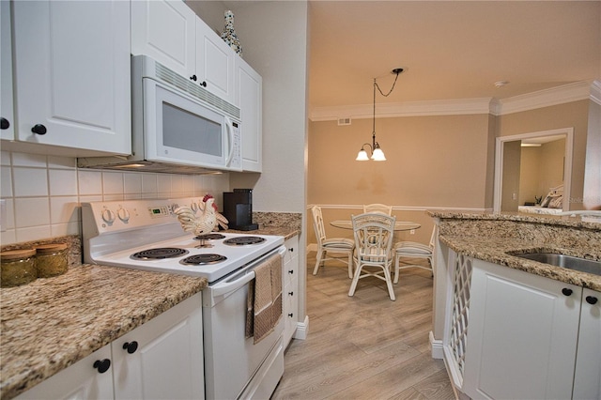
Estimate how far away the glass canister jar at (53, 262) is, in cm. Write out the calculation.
Endpoints: (51, 243), (51, 277)
True size: about 12.3 cm
Apparent size = 277 - 243 = 34 px
Focal length: about 280 px
Distance = focal length * true size / apparent size = 280 * 12.3 / 34 = 101.3 cm
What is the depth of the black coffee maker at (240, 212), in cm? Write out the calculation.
Endpoints: (240, 188), (240, 230)
True size: about 32.6 cm
Apparent size = 230 - 188 = 42 px
Distance = focal length * true size / apparent size = 280 * 32.6 / 42 = 217.3 cm
